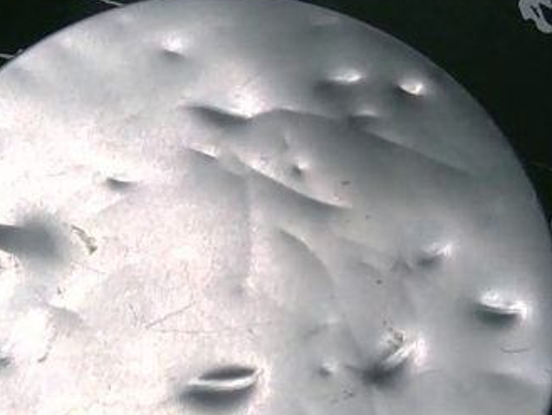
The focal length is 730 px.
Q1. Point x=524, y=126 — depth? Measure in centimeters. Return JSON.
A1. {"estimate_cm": 18.0}

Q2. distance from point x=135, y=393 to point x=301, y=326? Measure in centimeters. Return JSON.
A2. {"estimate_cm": 2.0}

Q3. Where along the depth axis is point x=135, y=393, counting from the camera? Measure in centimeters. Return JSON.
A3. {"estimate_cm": 7.6}

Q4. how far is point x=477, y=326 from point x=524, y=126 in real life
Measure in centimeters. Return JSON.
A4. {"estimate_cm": 10.9}

